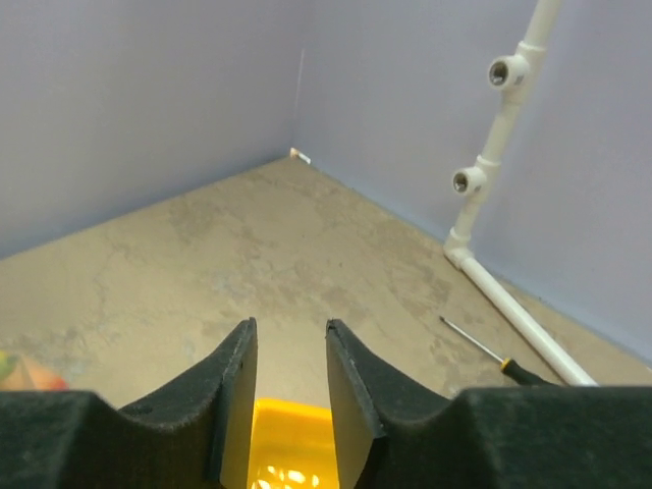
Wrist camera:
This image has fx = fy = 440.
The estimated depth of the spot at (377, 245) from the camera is 28.7 in.
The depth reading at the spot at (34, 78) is 20.9 in.
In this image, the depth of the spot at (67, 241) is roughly 24.4 in.
